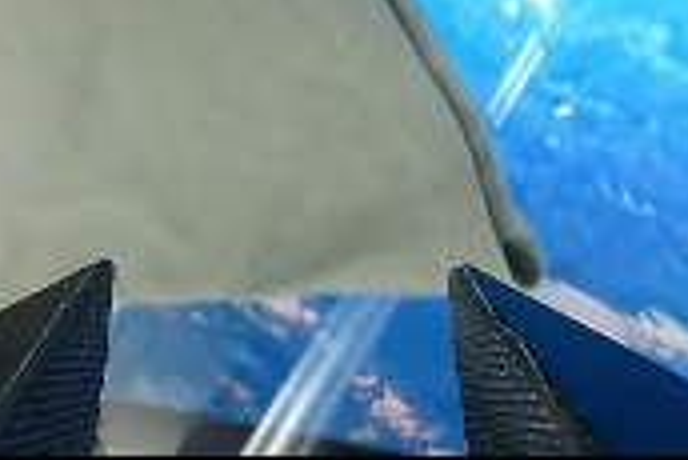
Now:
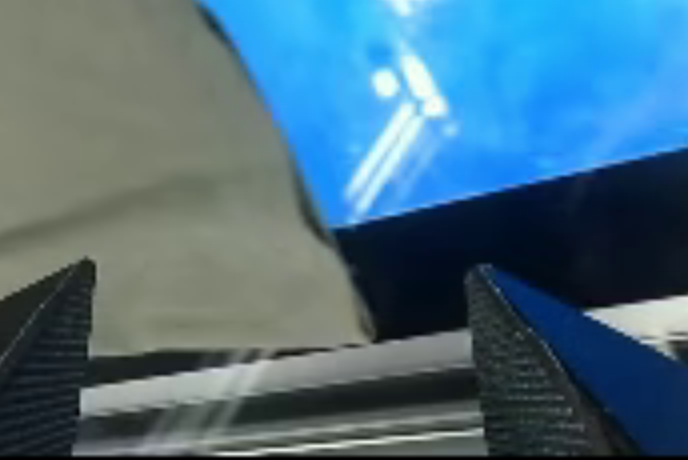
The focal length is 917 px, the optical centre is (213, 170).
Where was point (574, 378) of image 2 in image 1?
on the gripper
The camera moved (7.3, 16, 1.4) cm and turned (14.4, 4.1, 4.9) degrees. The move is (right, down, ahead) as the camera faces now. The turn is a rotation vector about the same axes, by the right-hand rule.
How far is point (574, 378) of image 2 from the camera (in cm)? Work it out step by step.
Match in image 1: it moves with the camera, so can't triangulate
Estimated depth ≈ 13.5 cm
